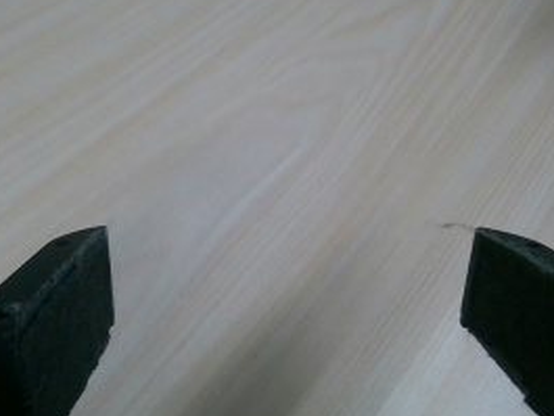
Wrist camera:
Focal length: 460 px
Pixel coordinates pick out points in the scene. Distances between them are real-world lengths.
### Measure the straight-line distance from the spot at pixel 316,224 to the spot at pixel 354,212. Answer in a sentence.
From the spot at pixel 316,224 to the spot at pixel 354,212 it is 1.6 centimetres.

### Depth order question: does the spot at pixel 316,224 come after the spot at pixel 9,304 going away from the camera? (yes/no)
yes

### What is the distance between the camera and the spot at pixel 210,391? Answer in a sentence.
In camera coordinates, the spot at pixel 210,391 has a depth of 14.0 centimetres.

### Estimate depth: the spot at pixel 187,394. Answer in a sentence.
Along the camera's viewing axis, the spot at pixel 187,394 is 13.8 centimetres out.

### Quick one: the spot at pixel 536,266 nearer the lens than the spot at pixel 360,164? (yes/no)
yes

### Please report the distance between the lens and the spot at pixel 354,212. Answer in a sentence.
The spot at pixel 354,212 appears at a camera distance of 17.9 centimetres.

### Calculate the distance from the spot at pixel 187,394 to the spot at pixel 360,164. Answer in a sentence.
The estimated distance from the spot at pixel 360,164 to the spot at pixel 187,394 is 11.1 centimetres.

